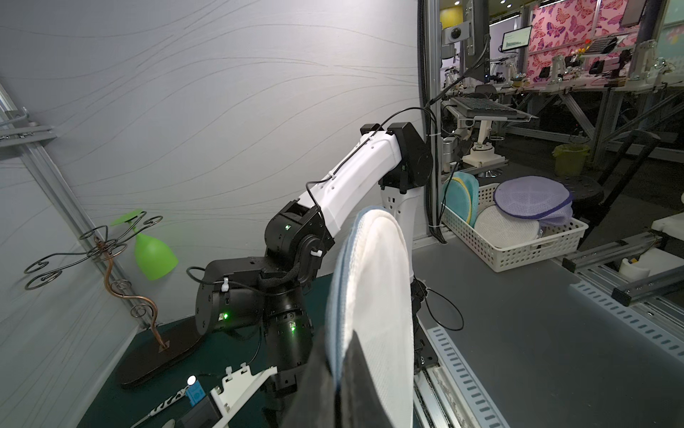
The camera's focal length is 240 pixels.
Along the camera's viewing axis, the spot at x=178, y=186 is 68 cm out.
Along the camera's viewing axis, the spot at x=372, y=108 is 68 cm out.
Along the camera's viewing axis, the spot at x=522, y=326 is 52 cm out.
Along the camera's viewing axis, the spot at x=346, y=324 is 7 cm out.
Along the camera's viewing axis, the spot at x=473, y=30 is 55 cm out.
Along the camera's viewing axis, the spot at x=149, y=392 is 57 cm out.
